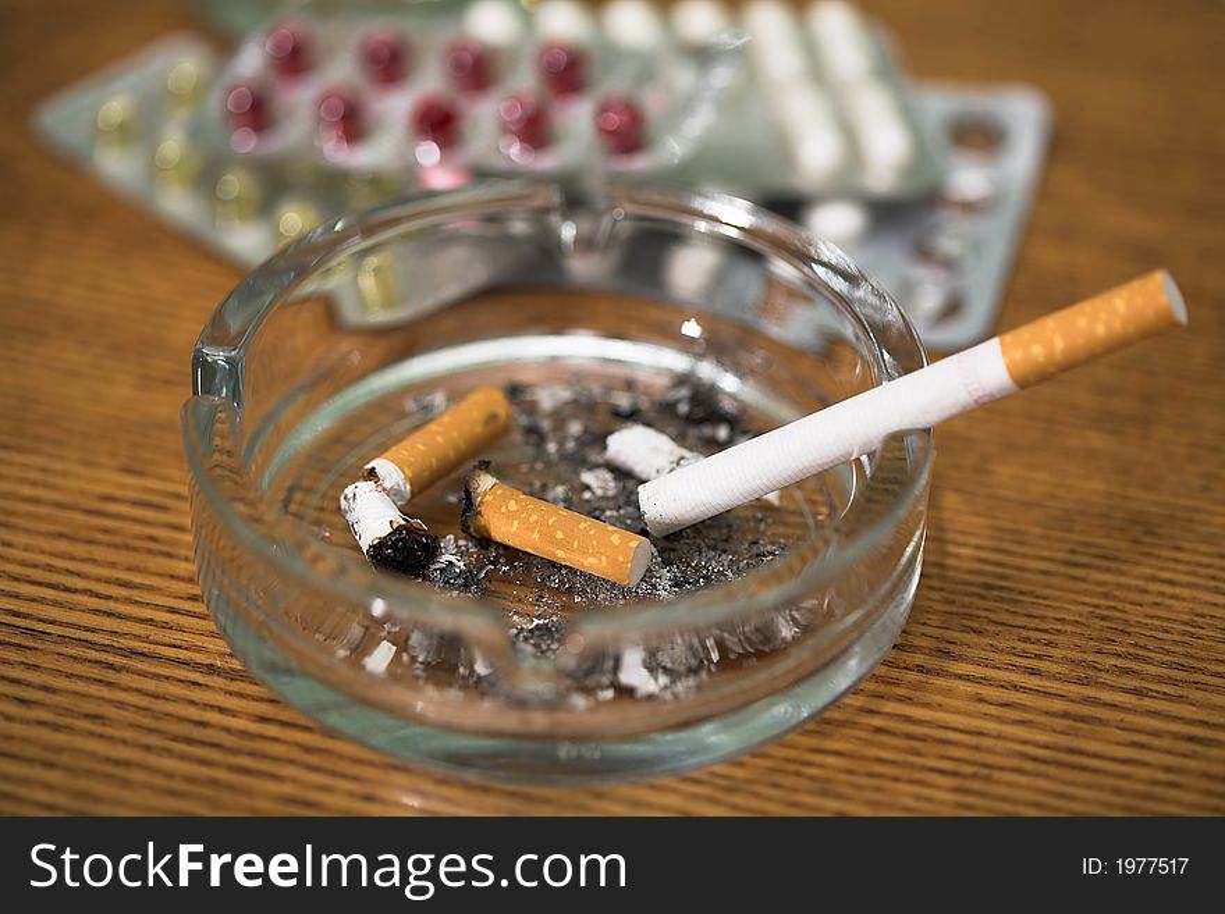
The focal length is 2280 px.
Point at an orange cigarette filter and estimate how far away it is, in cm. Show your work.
Position in the image: (551, 530)
Opposite edges: (464, 497), (646, 566)
Span in pixels = √((646 - 464)² + (566 - 497)²) = 195 px
True span ≈ 2.7 cm
Distance from the camera = focal length × true span / span in pixels = 2280 × 2.7 / 195 = 31.6 cm
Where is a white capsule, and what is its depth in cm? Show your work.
Position in the image: (810, 132)
Opposite edges: (794, 84), (827, 181)
Span in pixels = √((827 - 794)² + (181 - 84)²) = 102 px
True span ≈ 1.8 cm
Distance from the camera = focal length × true span / span in pixels = 2280 × 1.8 / 102 = 40.2 cm
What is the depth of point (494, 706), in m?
0.288
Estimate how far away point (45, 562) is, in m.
0.327
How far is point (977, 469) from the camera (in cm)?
35.3
